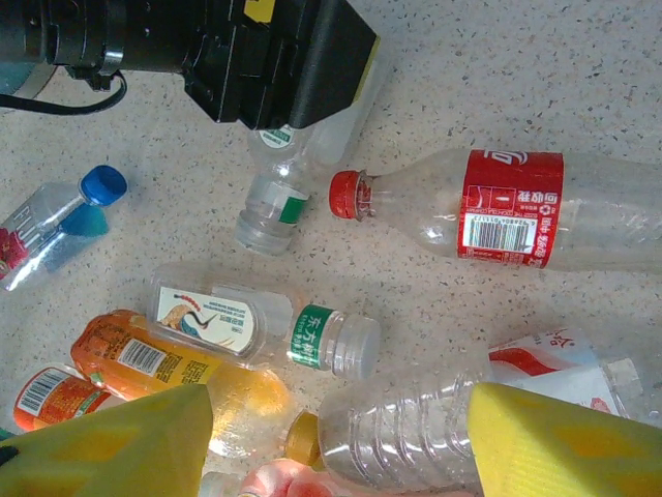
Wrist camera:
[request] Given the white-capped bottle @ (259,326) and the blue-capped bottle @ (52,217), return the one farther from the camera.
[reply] The blue-capped bottle
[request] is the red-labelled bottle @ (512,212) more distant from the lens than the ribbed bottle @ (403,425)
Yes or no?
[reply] No
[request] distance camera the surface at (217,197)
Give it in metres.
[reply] 0.335 metres
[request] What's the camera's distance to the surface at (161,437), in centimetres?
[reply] 6.8 centimetres
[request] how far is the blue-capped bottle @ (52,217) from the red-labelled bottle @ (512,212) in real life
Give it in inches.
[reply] 13.8 inches
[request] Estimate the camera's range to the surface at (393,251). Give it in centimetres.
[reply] 28.0 centimetres
